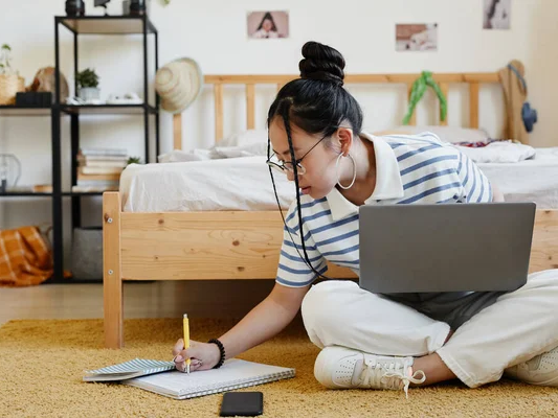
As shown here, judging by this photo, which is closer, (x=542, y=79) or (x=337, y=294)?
(x=337, y=294)

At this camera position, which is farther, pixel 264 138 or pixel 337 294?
pixel 264 138

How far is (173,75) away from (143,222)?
5.32ft

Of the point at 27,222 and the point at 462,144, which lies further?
the point at 27,222

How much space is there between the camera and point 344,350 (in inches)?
51.4

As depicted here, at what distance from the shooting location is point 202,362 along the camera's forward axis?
1.36 m

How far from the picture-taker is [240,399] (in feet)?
4.01

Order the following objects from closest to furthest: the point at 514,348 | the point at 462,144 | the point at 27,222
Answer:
1. the point at 514,348
2. the point at 462,144
3. the point at 27,222

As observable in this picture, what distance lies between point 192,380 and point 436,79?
2449 mm

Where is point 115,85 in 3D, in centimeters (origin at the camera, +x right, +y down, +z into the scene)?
(-75, -57, 352)

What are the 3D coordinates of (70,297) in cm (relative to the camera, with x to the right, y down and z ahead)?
(-76, 32, 278)

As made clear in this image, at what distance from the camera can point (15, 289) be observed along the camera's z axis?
3.03 m

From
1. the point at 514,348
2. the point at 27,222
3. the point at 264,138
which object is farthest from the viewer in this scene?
the point at 27,222

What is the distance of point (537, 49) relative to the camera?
3441 mm

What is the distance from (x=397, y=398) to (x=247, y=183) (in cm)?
80

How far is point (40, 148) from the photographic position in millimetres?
3522

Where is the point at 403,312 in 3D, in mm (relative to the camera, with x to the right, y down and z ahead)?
(216, 181, 1324)

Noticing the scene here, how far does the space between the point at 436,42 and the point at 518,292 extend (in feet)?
7.71

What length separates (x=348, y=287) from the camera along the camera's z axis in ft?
4.32

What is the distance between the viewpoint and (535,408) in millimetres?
1170

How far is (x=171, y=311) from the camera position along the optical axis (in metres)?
2.42

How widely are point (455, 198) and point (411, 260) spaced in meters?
0.19

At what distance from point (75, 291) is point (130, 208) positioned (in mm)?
1224
